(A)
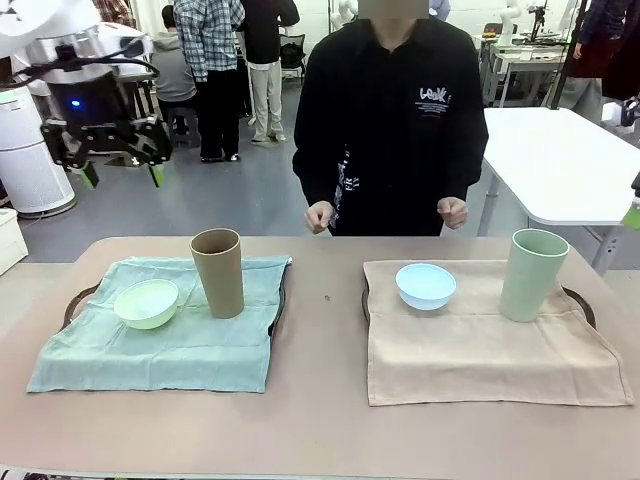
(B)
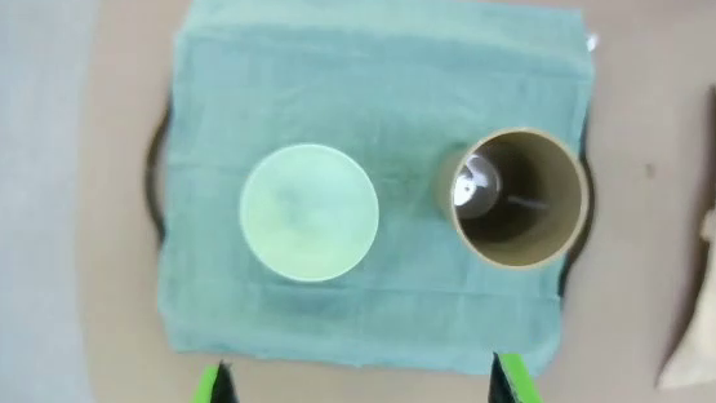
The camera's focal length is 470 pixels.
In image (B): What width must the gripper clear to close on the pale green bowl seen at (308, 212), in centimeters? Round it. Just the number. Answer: 12
